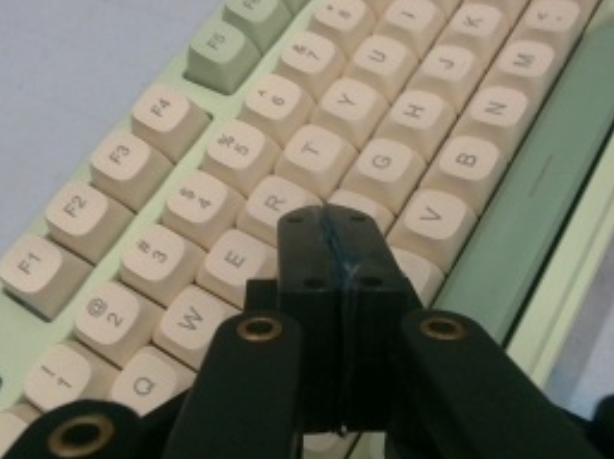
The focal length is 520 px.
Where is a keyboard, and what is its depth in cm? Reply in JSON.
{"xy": [457, 115], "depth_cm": 14.5}
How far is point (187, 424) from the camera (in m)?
0.060
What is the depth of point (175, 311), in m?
0.127
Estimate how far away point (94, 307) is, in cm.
12.8
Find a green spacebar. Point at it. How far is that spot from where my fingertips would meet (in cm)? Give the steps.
Where the fingertips would meet: at (317, 262), depth: about 10.8 cm
Green spacebar: at (488, 283), depth: about 12.0 cm
Ahead = object depth - fingertip depth = 12.0 - 10.8 = 1.2 cm
Right of the fingertips: about 4.0 cm
Down from the fingertips: about 0.4 cm
Total distance = sqrt(ahead^2 + right^2 + down^2) = sqrt(1.2^2 + 4.0^2 + 0.4^2) = 4.2 cm
